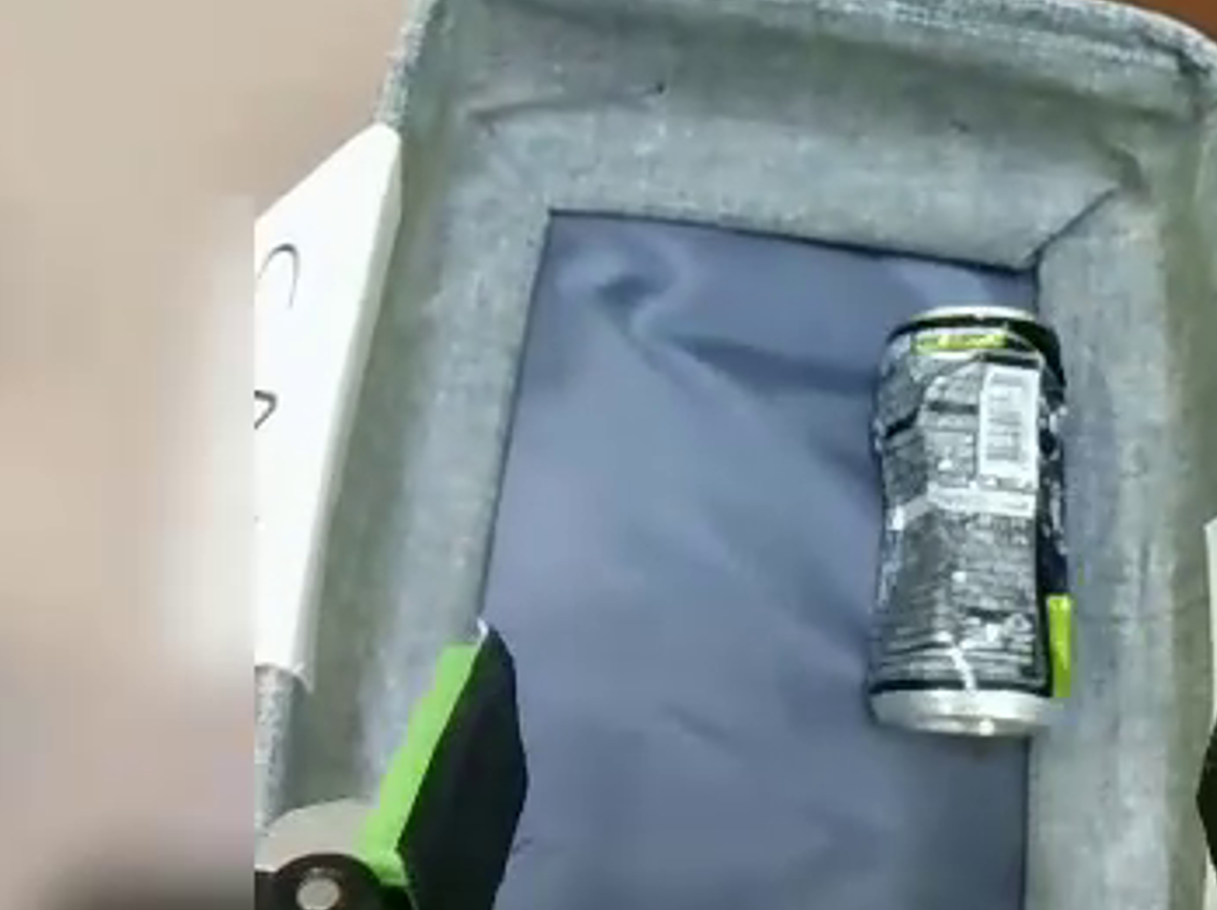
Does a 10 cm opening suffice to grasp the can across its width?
yes
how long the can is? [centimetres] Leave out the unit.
11.4
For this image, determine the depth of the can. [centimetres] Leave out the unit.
33.5
